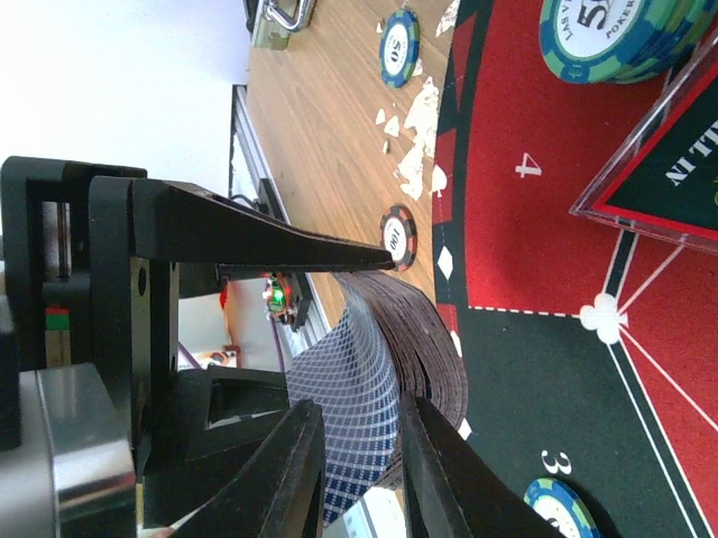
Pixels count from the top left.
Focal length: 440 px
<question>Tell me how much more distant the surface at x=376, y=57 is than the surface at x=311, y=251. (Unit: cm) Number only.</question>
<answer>13.9</answer>
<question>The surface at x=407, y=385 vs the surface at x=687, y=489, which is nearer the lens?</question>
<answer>surface at x=407, y=385</answer>
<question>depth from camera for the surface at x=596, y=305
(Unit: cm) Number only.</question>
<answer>14.7</answer>
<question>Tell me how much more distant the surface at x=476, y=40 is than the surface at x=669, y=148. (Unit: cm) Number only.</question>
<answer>6.9</answer>
